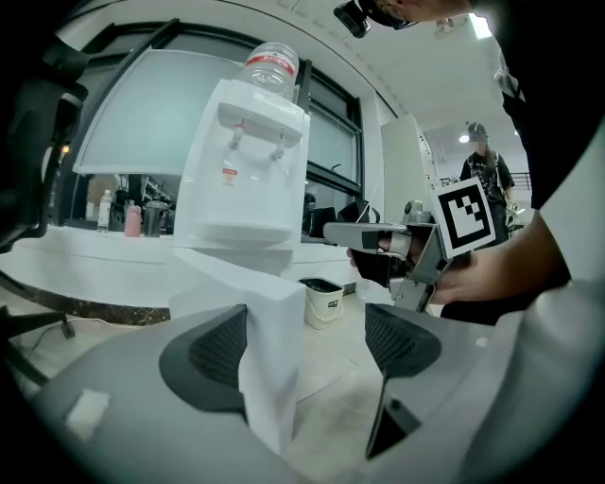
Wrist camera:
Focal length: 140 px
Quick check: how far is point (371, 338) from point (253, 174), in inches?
around 14.8 inches
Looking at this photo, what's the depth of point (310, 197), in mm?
around 1409 millimetres
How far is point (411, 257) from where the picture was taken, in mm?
around 130 millimetres
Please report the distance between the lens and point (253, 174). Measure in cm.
around 32.6 centimetres
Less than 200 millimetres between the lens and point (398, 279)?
yes
